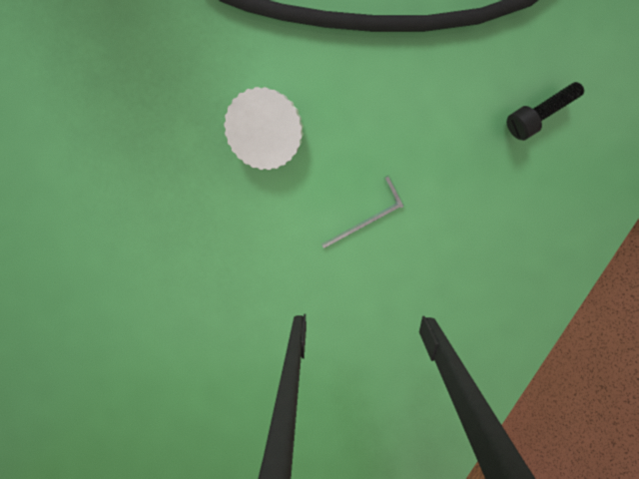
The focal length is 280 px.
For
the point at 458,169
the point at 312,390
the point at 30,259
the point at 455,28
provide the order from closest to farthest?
the point at 455,28 → the point at 458,169 → the point at 30,259 → the point at 312,390

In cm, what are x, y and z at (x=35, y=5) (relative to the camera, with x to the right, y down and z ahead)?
(-13.1, -10.8, 13.0)

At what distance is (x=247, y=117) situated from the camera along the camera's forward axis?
137 mm

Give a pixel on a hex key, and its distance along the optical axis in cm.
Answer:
(372, 218), 16.8 cm

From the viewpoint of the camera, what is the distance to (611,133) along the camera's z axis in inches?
5.90

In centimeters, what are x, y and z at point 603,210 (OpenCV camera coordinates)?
(17.0, -1.8, 16.8)

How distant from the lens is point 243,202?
0.552 feet

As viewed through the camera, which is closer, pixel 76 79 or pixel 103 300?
pixel 76 79

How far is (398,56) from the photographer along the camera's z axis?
13.7cm

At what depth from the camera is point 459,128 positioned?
150mm

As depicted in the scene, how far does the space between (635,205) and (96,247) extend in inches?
13.11

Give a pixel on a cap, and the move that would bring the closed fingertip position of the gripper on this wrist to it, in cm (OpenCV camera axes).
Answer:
[264, 128], offset (-4.6, -9.0, 2.1)

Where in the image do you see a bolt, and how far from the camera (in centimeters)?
(533, 118), 13.4 centimeters

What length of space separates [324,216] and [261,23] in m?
0.100

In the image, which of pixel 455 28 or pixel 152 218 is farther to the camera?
pixel 152 218

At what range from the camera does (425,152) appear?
155 mm

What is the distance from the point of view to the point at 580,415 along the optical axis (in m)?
0.441

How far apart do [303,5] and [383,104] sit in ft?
0.189

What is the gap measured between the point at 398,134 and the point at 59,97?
0.585 ft

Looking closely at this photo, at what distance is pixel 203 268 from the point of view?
0.188m
